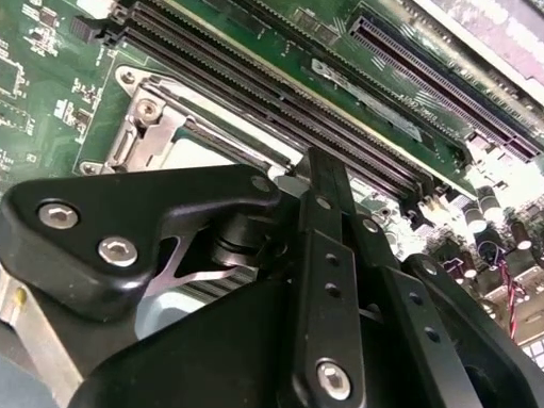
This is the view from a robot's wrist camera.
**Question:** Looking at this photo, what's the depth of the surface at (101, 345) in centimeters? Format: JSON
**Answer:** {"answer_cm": 6.8}

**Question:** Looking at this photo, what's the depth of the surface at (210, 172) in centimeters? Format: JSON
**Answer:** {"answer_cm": 10.6}

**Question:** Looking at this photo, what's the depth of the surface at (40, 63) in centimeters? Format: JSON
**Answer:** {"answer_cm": 16.6}

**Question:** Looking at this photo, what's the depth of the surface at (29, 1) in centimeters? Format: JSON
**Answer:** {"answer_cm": 15.1}

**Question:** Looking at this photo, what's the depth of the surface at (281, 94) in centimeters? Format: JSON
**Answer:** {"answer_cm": 15.7}

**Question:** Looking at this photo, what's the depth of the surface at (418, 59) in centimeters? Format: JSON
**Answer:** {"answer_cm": 13.8}

